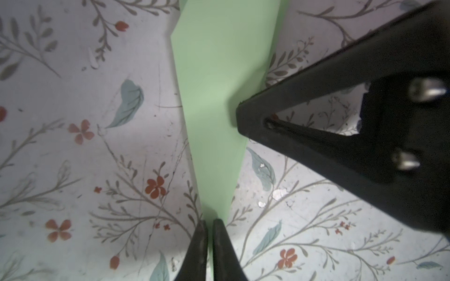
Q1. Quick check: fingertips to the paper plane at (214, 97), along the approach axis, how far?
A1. ~3.3 centimeters.

